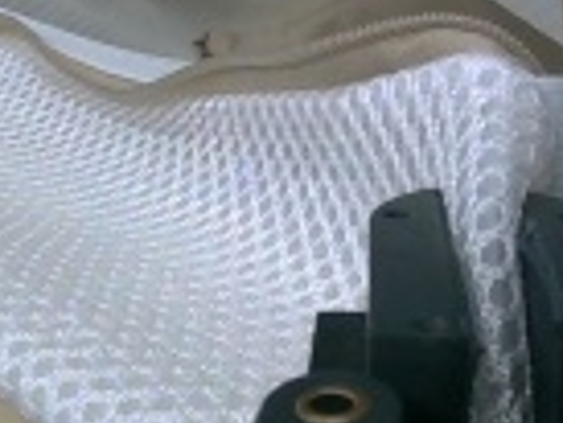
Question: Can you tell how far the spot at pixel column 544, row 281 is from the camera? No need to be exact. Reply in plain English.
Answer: I'd estimate 8 cm.

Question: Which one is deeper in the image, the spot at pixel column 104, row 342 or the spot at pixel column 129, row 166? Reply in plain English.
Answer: The spot at pixel column 129, row 166 is further.

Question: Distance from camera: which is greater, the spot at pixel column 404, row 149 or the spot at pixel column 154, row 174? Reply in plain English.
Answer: The spot at pixel column 154, row 174 is farther.

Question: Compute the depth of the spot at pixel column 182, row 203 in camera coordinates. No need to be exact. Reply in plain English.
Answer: 18 cm.

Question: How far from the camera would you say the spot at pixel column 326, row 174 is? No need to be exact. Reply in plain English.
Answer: Its depth is about 16 cm.

